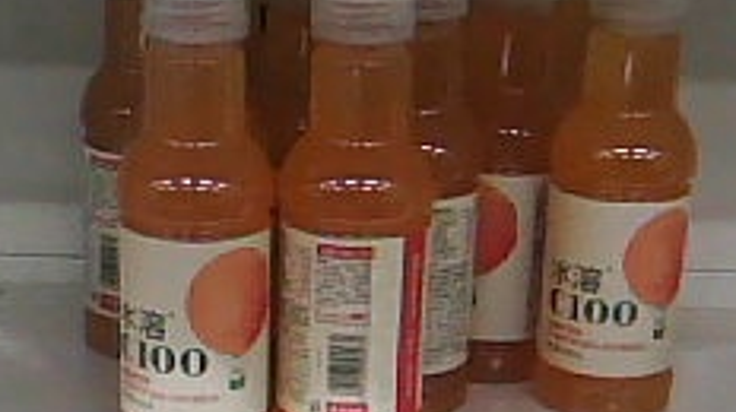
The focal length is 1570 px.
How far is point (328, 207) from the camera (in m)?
0.608
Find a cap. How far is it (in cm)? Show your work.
Position in the image: (353, 11)
Edge pixels: (312, 12), (414, 12)
Size in the image = 414 - 312 = 102 px
True size ≈ 3.8 cm
Depth = focal length · true size / size in the image = 1570 · 3.8 / 102 = 58.5 cm
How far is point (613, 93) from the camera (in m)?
0.669
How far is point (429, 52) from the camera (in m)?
0.637
